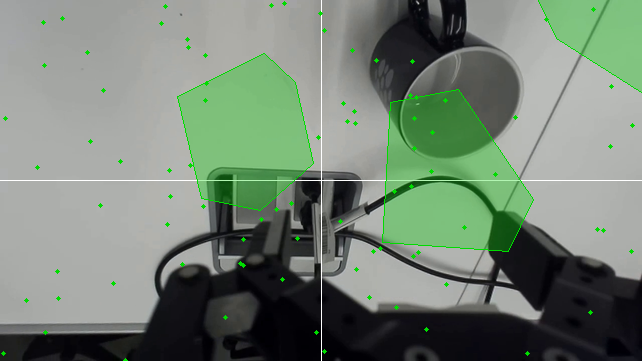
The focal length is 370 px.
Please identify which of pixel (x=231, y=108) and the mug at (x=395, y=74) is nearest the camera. mug at (x=395, y=74)
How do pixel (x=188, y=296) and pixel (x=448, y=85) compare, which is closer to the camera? pixel (x=188, y=296)
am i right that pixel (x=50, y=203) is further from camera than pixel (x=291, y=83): Yes.
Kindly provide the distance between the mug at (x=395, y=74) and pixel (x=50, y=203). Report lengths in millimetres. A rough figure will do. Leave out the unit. 358
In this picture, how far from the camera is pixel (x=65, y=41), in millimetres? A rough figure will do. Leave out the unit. 294
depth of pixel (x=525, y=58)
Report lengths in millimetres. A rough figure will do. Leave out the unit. 322
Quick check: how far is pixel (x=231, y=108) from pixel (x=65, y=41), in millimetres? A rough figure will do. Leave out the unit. 136
